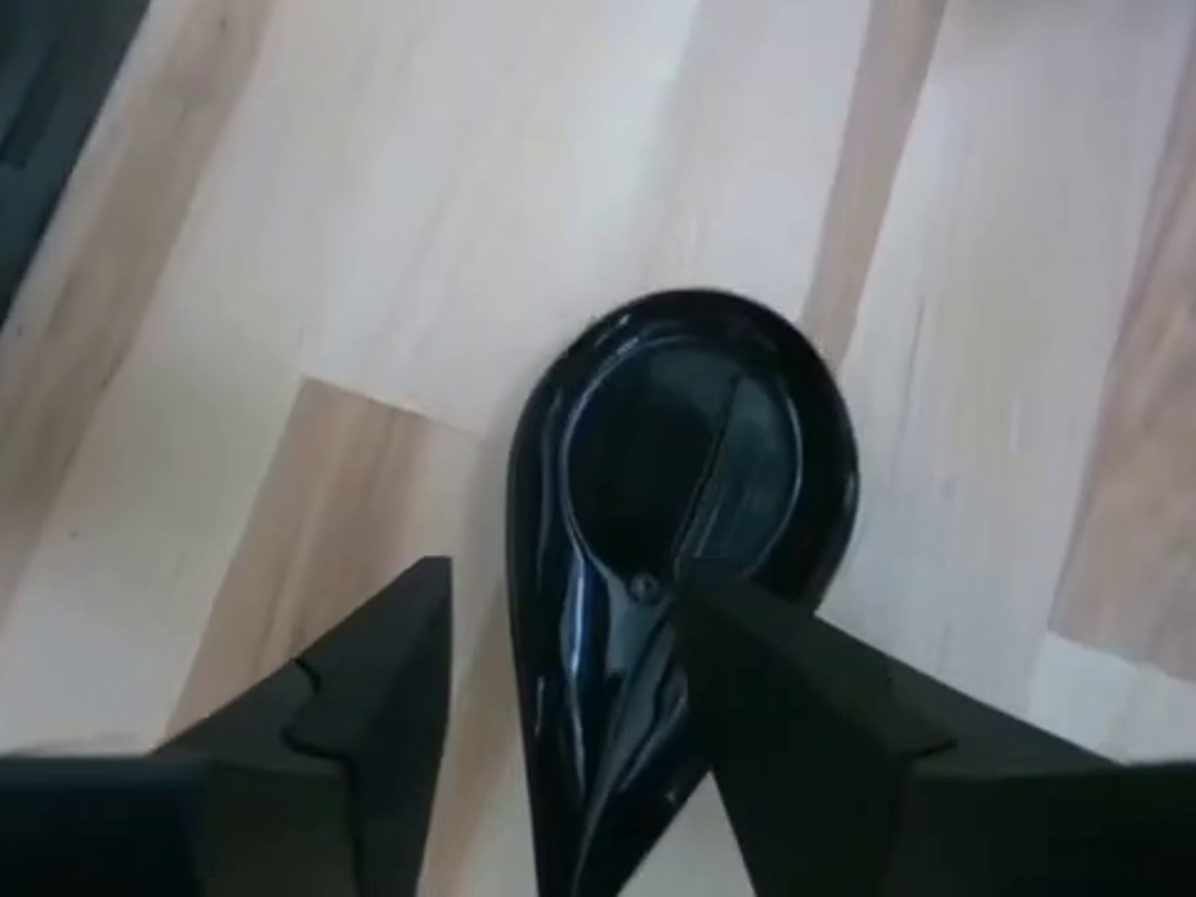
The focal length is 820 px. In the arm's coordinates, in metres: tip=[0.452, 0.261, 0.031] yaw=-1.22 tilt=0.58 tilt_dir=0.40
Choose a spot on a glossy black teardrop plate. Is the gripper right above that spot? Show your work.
Glossy black teardrop plate: pixel (683, 462)
Spot straight below the gripper: (569, 593)
Offset right in the image ≈ 0.018 m
Offset up in the image ≈ 0.019 m
Image right, in the arm's axes = (cos(yaw), sin(yaw)) = (cos(-1.22), sin(-1.22)) = (0.344, -0.939)
Image up, in the arm's axes = (-sin(yaw), cos(yaw)) = (0.939, 0.344)
Move = offset right · image right + offset up · image up = 0.018 · (0.344, -0.939) + 0.019 · (0.939, 0.344) = (0.024, -0.010) m
Target = tip + move = (0.452, 0.261) + (0.024, -0.010) = (0.476, 0.251) m
Distance to move = √(0.024² + (-0.010)²) = 0.026 m
Lined up (within 0.02 m)? 0.026 ≥ 0.02, so no
